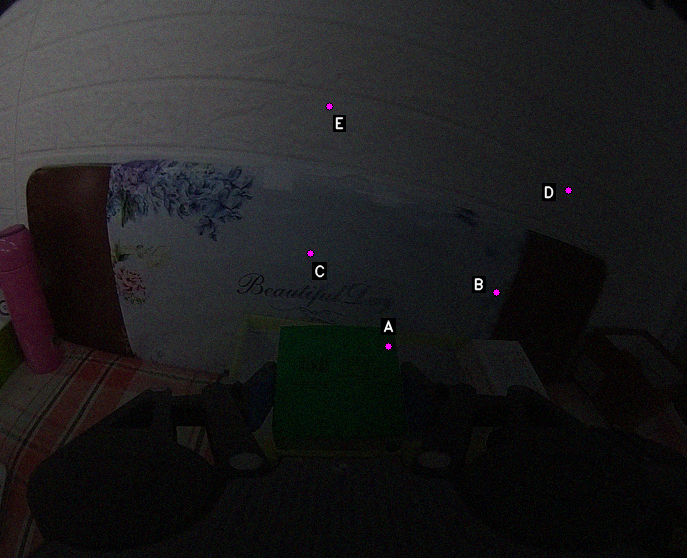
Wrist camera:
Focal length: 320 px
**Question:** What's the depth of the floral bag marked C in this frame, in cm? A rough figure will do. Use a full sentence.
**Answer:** By my estimate, the floral bag marked C is 33 centimeters from the camera.

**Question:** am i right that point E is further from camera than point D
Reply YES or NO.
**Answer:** NO.

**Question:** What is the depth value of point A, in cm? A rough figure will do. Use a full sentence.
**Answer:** The z-distance from the camera to point A is 15 centimeters.

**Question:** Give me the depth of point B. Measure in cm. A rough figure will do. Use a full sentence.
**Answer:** The distance between the lens and point B is 37 centimeters.

